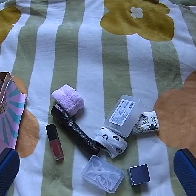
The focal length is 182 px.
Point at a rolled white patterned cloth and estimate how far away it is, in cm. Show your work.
Location: (111, 140)
Endpoints: (99, 129), (121, 152)
Size in pixels = sqrt((121 - 99)^2 + (152 - 129)^2) = 32 px
Physical size ≈ 6.8 cm
Depth = focal length * physical size / size in pixels = 182 * 6.8 / 32 = 38.7 cm
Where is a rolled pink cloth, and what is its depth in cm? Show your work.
Location: (68, 99)
Endpoints: (61, 106), (76, 91)
Size in pixels = sqrt((76 - 61)^2 + (106 - 91)^2) = 21 px
Physical size ≈ 4.9 cm
Depth = focal length * physical size / size in pixels = 182 * 4.9 / 21 = 42.5 cm
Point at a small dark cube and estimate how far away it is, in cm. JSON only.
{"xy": [138, 174], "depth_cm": 32.5}
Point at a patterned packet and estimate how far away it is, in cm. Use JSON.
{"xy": [145, 126], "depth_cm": 38.8}
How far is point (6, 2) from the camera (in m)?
0.640
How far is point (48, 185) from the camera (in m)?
0.345
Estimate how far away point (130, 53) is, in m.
0.473
